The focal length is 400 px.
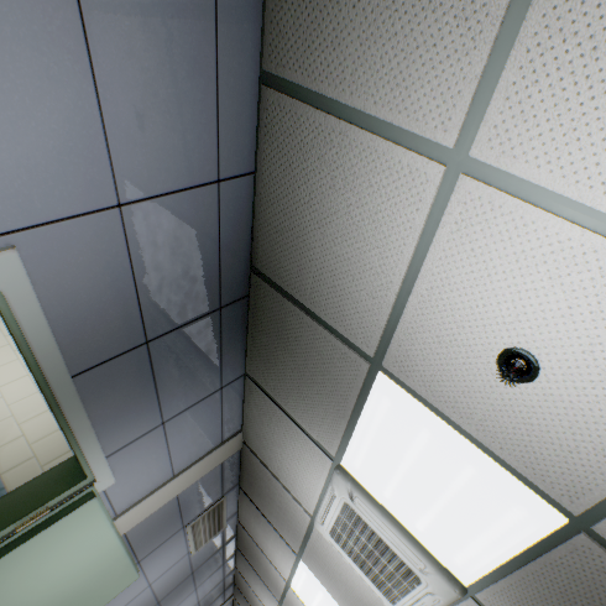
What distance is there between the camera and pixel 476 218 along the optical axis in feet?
4.33

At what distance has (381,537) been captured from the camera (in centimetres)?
242

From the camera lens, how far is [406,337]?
68.1 inches

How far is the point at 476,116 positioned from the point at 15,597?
349 centimetres

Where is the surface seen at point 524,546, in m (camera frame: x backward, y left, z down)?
(-1.68, -0.98, 1.08)

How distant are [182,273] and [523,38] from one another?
1.67m

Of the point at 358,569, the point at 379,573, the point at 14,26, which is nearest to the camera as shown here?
the point at 14,26

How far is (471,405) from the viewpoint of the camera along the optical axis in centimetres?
161

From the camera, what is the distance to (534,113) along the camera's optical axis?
3.63 ft

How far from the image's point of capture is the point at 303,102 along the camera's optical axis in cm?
168

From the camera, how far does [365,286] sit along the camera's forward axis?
5.88ft

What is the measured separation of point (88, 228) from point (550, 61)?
1623mm

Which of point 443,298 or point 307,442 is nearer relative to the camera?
point 443,298

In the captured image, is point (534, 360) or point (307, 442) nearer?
point (534, 360)

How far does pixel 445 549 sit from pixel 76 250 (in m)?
2.36

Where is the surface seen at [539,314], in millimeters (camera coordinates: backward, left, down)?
(-1282, -768, 43)

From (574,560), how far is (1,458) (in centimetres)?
383

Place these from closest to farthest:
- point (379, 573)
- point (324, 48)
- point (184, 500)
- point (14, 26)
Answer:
point (14, 26) → point (324, 48) → point (379, 573) → point (184, 500)

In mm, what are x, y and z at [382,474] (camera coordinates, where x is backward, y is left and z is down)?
(-2246, -467, 1007)

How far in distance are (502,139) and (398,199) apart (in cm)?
40

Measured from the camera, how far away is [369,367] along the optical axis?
1.99 meters

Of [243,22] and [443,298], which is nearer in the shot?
[443,298]

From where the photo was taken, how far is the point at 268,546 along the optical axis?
443cm
